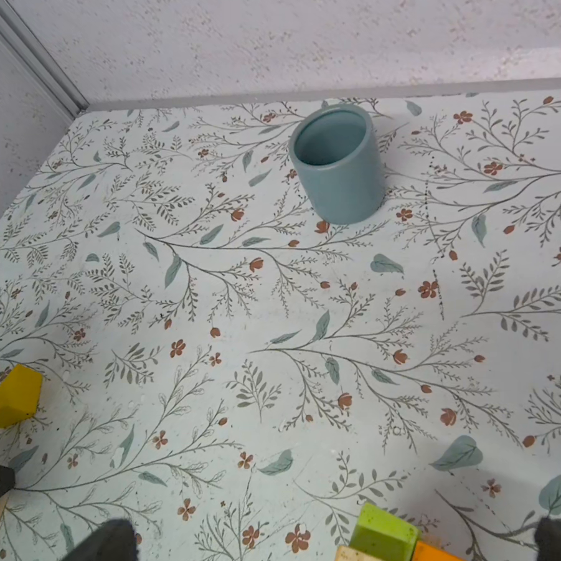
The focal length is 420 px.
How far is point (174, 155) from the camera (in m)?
0.544
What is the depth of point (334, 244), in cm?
39.8
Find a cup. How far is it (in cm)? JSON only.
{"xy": [335, 144], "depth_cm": 39.2}
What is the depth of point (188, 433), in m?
0.348
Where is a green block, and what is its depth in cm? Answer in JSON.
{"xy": [385, 538], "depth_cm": 20.5}
